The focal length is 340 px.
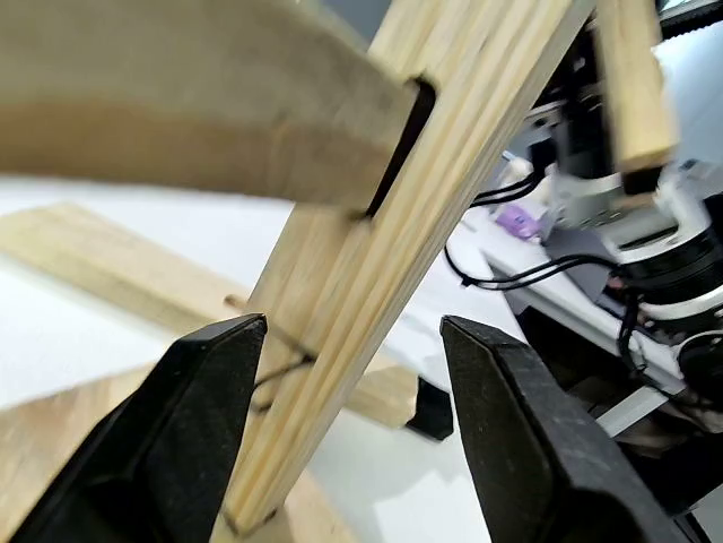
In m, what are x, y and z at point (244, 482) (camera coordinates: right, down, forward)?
(-0.041, 0.065, 0.120)

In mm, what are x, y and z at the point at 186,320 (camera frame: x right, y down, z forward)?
(-97, 13, 192)

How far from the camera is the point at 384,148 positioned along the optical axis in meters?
0.09

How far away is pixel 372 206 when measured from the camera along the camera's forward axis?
9.6 centimetres

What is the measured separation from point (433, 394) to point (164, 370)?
0.711 ft

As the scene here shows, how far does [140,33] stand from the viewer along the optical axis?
41 mm

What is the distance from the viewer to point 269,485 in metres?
0.12

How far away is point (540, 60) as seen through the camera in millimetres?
82

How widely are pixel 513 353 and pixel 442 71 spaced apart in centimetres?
7.2

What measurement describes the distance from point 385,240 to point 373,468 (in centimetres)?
14.4

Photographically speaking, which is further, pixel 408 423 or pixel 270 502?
pixel 408 423

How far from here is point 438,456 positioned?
0.733 feet

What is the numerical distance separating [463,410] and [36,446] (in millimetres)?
133

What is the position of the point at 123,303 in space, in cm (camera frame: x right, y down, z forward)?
(-12.8, 0.4, 18.6)

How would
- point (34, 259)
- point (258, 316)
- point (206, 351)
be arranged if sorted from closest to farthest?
point (206, 351) < point (258, 316) < point (34, 259)

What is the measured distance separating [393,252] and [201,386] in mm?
57

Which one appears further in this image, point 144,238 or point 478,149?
point 144,238

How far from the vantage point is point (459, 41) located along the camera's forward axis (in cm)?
8.6

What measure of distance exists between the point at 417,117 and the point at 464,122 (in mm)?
12

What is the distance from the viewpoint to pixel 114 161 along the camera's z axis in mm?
48

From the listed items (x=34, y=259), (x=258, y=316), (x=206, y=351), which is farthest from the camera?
(x=34, y=259)

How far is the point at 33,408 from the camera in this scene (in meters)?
0.12

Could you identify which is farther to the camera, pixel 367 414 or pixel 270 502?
pixel 367 414
